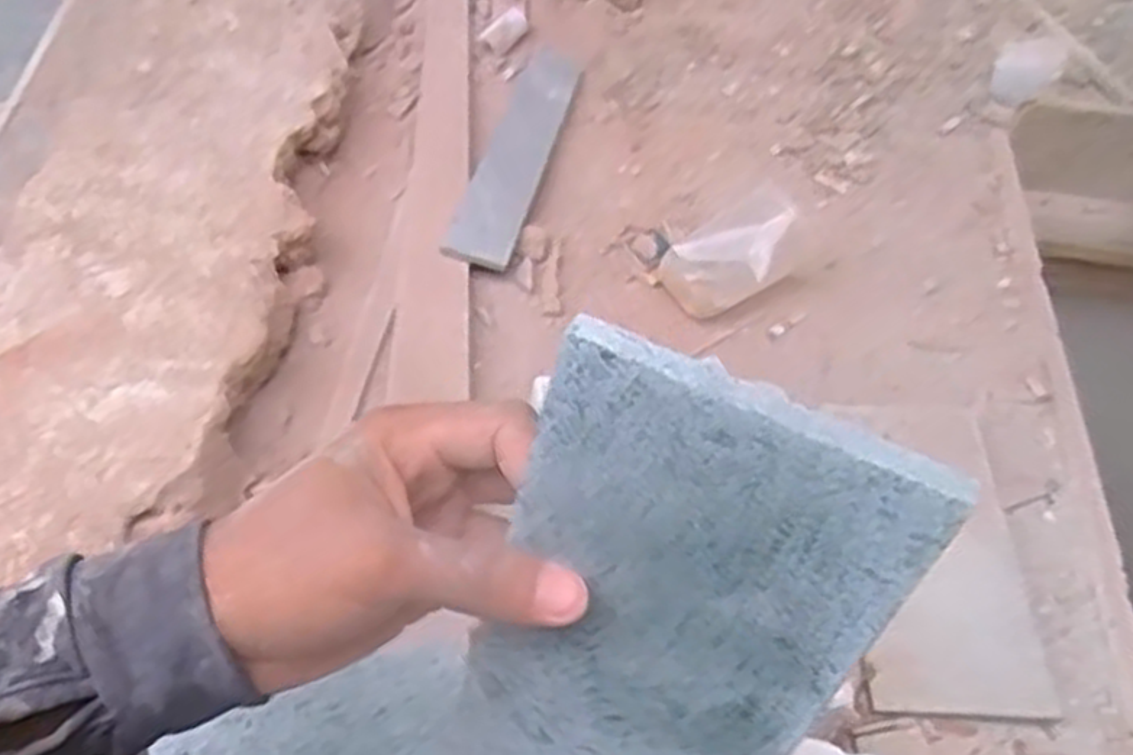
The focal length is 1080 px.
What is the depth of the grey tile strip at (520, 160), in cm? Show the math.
Opposite edges: (558, 53), (471, 265)
Real span ~ 22.6 cm
Span in pixels = sqrt((558 - 471)**2 + (265 - 53)**2) = 229 px
Distance = focal length * real span / span in pixels = 1080 * 22.6 / 229 = 106.6 cm
